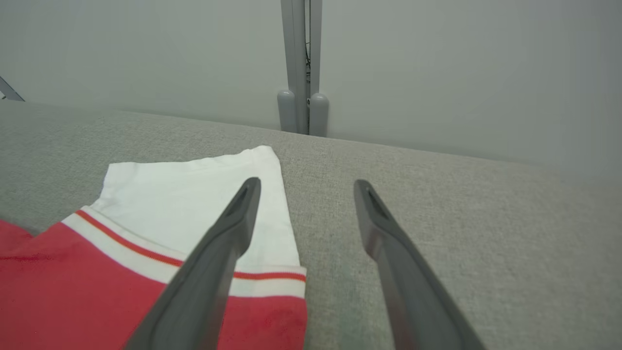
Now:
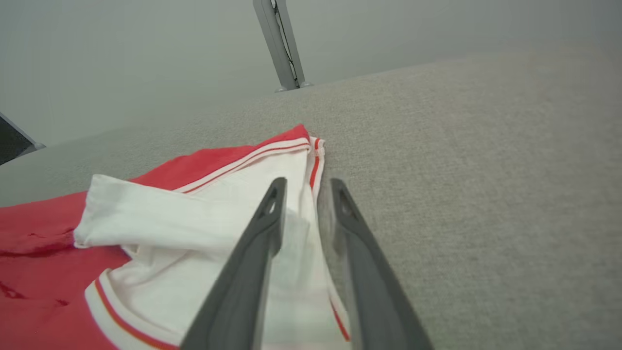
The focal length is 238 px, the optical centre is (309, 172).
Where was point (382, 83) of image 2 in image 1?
[412, 215]
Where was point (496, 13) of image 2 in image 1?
[549, 93]
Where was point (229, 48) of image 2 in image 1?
[220, 25]
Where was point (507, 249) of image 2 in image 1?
out of view
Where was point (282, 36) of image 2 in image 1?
[292, 32]
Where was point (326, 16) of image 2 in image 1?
[355, 28]
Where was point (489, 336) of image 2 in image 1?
out of view
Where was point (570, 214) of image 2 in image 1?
out of view
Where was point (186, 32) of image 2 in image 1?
out of view
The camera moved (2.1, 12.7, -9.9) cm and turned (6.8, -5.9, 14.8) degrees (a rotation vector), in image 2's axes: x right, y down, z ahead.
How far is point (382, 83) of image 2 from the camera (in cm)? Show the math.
In image 1: (412, 215)
Lens distortion: small
Corrected for the turn = (412, 215) rotated by (-6.8, 5.9, -14.8) degrees = (457, 214)
Parallax in y = 214 - 83 = 131 px
Pixels from centre = 214 - 172 = 42 px
Depth = (focal length * move down - pixels from centre * move ahead) / parallax = (238 * 12.7 - 42 * (-9.9)) / 131 = (3022.6 - (-415.8)) / 131 = 3438.4 / 131 = 26.2 cm
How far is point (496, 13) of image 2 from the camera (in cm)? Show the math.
In image 1: (549, 93)
Lens distortion: too large to triangulate
Depth by eye: about 45.6 cm
